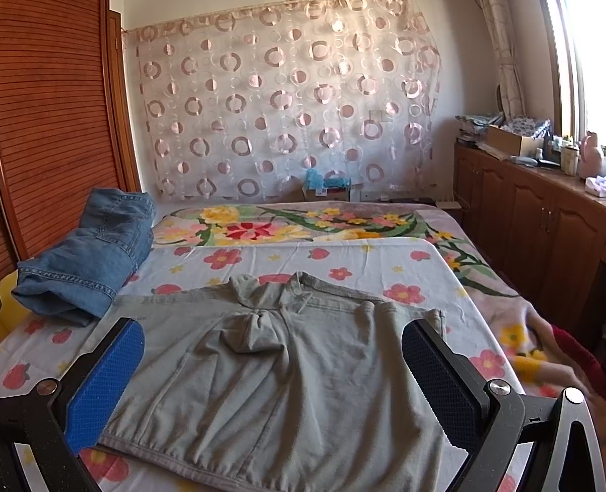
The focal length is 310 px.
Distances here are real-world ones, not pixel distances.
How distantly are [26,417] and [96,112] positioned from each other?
143.9cm

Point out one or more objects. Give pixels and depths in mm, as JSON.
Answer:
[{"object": "flowered bed sheet", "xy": [185, 488], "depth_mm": 133}]

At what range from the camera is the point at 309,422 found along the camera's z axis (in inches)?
6.78

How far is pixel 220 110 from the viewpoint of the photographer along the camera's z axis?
6.609 ft

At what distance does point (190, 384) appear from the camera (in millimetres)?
200

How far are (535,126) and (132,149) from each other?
8.847ft

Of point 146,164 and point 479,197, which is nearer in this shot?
point 479,197

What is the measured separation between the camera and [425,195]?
6.885ft

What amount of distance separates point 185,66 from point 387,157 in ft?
5.00

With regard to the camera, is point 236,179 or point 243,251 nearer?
point 243,251

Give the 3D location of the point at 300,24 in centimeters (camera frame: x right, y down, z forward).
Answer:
(1.9, -146.1, 177.7)

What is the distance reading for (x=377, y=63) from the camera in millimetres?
1841

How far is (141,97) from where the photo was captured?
1984 millimetres

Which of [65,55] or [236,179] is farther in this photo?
[236,179]

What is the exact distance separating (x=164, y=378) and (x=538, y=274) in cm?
159.3

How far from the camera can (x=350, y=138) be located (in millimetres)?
2049

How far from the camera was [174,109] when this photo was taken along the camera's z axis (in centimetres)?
201.9

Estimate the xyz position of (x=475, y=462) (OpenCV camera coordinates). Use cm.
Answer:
(3.7, 4.5, 4.9)
